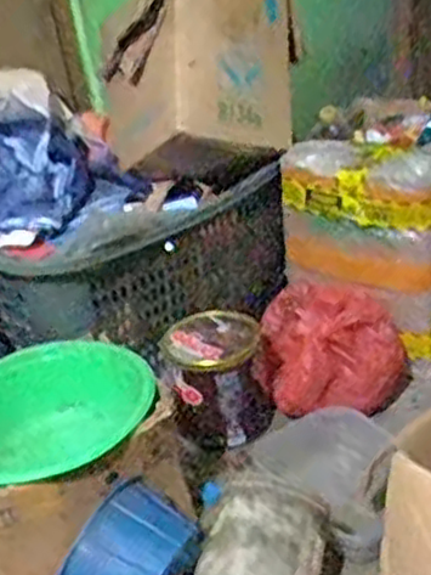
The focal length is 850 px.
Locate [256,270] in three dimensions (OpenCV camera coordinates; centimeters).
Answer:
(6.7, -2.7, 139.3)

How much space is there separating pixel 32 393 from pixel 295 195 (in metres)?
0.492

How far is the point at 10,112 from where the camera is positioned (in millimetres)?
1420

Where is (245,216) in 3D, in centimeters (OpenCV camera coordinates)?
(4.8, -10.9, 135.2)

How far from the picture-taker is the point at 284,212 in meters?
1.334

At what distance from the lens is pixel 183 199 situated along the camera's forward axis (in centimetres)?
137.6

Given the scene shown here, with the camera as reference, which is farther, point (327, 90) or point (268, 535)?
point (327, 90)

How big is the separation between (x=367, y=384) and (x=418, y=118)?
0.434 m

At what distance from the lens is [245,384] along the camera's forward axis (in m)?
1.225

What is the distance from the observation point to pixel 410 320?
4.214ft

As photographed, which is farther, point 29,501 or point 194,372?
point 194,372

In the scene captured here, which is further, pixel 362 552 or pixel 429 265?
pixel 429 265

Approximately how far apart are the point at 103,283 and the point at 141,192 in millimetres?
264

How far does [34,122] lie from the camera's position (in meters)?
1.416

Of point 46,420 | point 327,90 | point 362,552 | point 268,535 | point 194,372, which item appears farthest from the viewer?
point 327,90

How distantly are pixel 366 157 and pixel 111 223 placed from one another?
40.4cm

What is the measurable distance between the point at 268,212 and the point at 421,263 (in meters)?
0.247

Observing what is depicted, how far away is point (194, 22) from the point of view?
1267 mm

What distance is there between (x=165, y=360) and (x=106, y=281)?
139 millimetres

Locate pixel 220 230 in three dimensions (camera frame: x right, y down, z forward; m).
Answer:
(0.008, -0.090, 1.375)

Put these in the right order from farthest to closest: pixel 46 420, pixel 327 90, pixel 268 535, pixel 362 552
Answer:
pixel 327 90 > pixel 46 420 > pixel 362 552 > pixel 268 535

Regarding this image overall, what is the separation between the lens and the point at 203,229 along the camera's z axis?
138.3 centimetres

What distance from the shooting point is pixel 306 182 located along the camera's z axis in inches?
51.02
